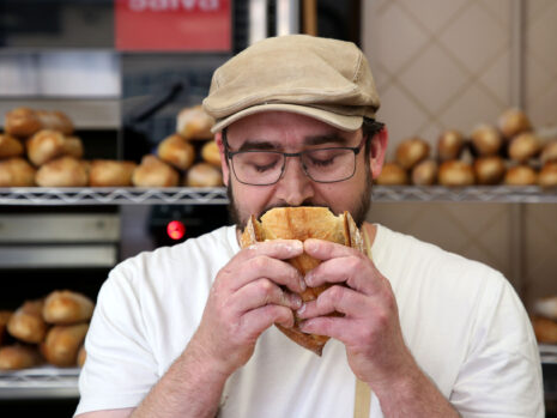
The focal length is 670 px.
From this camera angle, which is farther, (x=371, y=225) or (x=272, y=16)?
(x=272, y=16)

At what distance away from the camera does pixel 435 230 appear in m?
2.61

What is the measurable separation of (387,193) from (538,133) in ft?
1.93

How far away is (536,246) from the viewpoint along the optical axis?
2597mm

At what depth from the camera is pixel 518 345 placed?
1126mm

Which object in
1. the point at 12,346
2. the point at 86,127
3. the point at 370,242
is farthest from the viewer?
the point at 86,127

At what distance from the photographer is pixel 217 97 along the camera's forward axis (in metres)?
1.16

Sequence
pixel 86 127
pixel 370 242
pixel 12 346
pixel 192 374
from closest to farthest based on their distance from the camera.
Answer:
1. pixel 192 374
2. pixel 370 242
3. pixel 12 346
4. pixel 86 127

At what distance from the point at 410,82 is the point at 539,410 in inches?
67.1

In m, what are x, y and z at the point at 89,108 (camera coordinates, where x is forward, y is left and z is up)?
(2.46, 0.69, 0.37)

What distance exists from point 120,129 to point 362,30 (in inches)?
39.0

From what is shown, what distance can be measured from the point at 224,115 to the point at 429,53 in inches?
66.2

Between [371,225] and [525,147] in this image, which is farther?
[525,147]

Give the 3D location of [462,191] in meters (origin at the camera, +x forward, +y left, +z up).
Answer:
(2.03, -0.56, 0.05)

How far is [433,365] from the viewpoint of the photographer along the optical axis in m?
1.14

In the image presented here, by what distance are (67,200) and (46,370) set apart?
503mm

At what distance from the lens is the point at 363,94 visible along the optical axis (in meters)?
1.12

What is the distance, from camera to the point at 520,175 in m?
2.04

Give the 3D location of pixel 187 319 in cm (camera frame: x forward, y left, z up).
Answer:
(119, 16, -20)

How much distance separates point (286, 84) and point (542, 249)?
6.03 feet

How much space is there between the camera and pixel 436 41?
103 inches

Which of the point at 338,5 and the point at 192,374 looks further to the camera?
the point at 338,5

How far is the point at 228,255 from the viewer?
127cm
